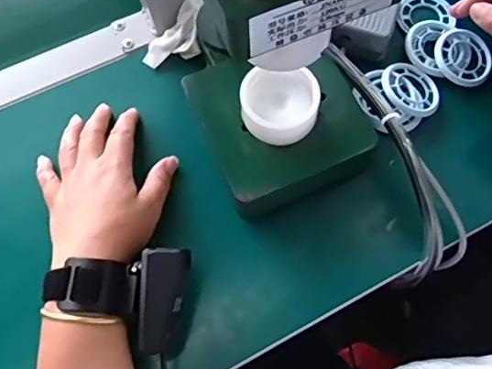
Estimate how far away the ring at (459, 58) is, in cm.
48.1
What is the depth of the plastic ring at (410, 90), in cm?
46.5
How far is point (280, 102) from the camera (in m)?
0.390
